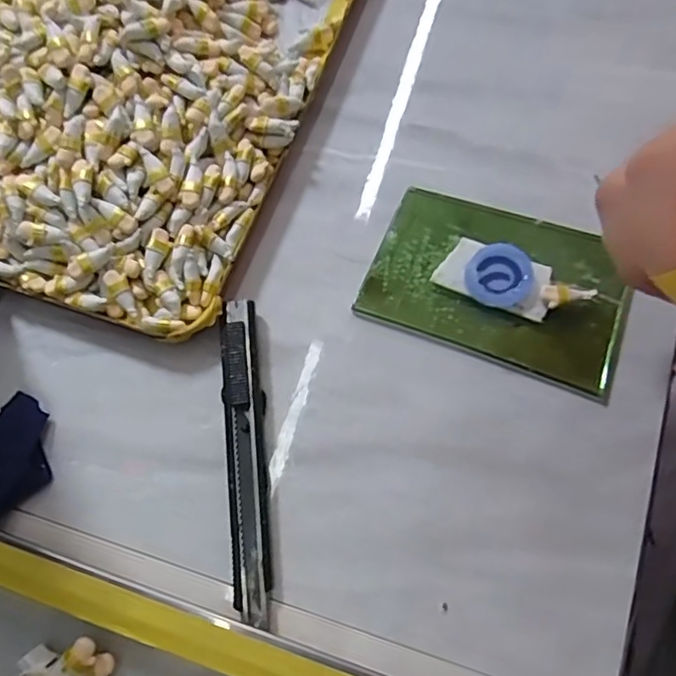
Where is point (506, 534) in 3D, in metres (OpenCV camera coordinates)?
(0.064, 0.076, 0.221)

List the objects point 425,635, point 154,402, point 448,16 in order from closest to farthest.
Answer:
point 425,635 → point 154,402 → point 448,16

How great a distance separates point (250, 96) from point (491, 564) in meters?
0.223

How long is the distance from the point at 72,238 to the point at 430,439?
17.1 centimetres

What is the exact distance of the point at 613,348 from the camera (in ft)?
0.803

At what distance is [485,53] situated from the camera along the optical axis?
0.981 feet

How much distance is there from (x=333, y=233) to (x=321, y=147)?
0.045 m

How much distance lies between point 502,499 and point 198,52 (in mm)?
231

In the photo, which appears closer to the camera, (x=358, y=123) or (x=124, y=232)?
(x=124, y=232)

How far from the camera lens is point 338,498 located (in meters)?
0.226

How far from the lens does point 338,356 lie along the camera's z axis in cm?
24.7

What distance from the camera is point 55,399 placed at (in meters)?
0.239

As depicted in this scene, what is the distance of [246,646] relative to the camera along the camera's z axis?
0.189 meters

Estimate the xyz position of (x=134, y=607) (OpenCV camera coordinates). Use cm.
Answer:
(-7.2, 9.6, 19.3)

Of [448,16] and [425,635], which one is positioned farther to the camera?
[448,16]

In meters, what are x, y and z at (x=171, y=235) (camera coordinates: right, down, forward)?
(-0.072, -0.043, 0.249)

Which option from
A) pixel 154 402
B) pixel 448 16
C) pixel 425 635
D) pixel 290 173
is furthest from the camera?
pixel 448 16

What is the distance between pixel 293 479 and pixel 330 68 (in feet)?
0.648

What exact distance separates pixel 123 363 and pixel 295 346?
0.246 feet

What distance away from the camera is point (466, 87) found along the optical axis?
292mm

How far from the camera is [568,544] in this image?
21.9 cm

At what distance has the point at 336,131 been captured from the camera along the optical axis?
0.285 meters

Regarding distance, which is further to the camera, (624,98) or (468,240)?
(624,98)
